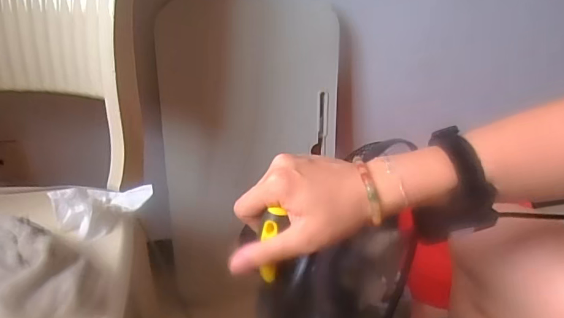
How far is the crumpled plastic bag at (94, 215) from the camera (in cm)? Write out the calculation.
Edges: (47, 195), (153, 192)
Actual span ≈ 14.3 cm
Apparent span = sqrt((153 - 47)^2 + (195 - 192)^2) = 106 px
Focal length ≈ 430 px
Depth = focal length * actual span / apparent span = 430 * 14.3 / 106 = 58.0 cm
